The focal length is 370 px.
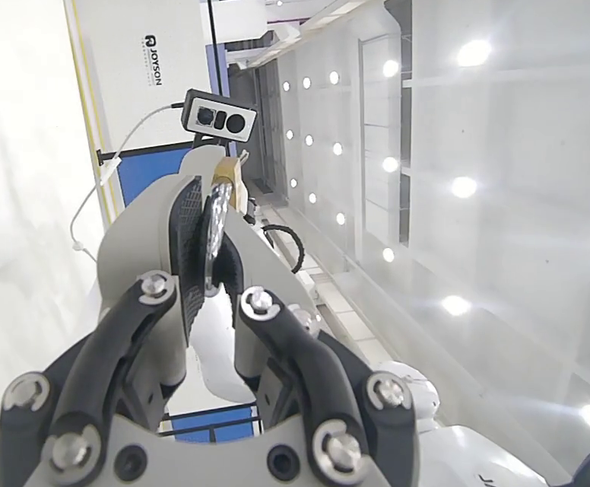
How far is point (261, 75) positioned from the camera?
7.318 metres

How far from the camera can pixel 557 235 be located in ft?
13.176

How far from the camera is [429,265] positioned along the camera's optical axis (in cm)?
532.8

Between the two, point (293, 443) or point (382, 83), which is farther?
point (382, 83)

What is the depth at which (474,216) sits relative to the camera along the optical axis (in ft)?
15.321

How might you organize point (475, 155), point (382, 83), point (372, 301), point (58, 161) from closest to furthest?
point (58, 161)
point (475, 155)
point (382, 83)
point (372, 301)

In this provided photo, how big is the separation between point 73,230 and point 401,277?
5731mm

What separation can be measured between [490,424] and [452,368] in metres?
0.724

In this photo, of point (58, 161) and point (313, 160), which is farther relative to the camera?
point (313, 160)

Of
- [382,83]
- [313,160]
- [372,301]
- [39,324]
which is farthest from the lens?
[313,160]

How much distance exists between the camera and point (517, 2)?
369.3 cm

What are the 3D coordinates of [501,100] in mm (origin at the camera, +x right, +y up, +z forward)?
(2136, 1487, 4086)

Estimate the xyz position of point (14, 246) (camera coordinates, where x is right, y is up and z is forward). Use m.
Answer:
(-0.276, -0.006, 0.312)

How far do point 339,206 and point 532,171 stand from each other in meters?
3.249

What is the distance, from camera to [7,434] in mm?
59

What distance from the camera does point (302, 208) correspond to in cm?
770.1

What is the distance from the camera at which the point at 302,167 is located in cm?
745.9

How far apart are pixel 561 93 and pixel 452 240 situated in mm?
1950

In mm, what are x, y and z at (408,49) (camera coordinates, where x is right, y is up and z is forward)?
(1487, 2530, 4876)

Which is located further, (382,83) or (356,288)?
(356,288)

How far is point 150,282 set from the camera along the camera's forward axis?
0.286ft

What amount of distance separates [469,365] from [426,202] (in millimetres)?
2136

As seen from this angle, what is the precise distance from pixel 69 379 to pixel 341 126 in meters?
6.646
